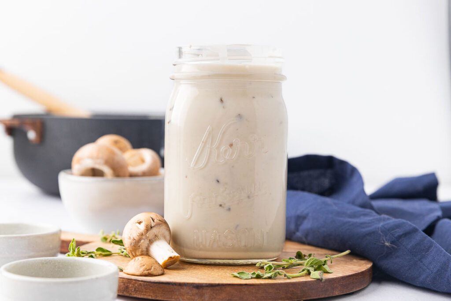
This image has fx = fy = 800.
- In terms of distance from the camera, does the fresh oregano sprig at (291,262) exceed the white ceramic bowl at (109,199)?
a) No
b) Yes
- a
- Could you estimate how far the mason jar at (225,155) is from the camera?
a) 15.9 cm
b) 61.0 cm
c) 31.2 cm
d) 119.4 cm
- b
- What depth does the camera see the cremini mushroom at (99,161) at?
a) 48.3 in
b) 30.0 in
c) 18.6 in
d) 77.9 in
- b
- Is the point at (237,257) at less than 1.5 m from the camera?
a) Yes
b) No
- a
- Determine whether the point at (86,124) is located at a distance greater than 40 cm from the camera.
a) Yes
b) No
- a
